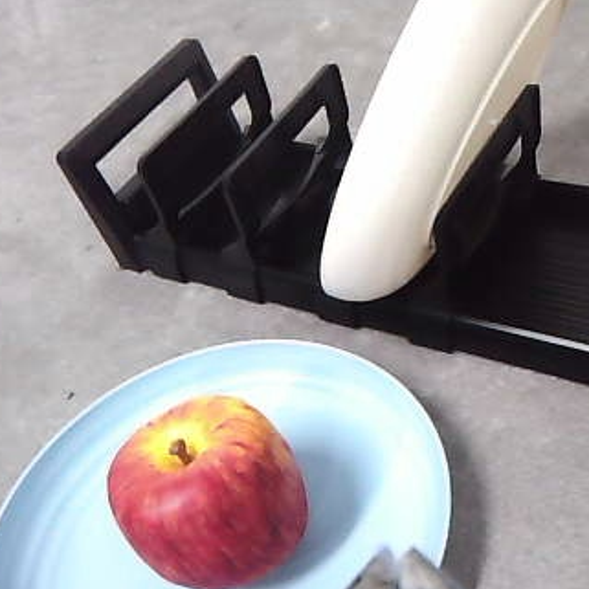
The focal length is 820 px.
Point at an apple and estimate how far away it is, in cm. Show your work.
Location: (206, 492)
Endpoints: (158, 418), (263, 575)
Size in the image = √((263 - 158)² + (575 - 418)²) = 189 px
Real size ≈ 7.3 cm
Distance = focal length · real size / size in the image = 820 · 7.3 / 189 = 31.7 cm
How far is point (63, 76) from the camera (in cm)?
66.7
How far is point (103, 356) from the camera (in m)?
0.45
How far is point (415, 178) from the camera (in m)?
0.30
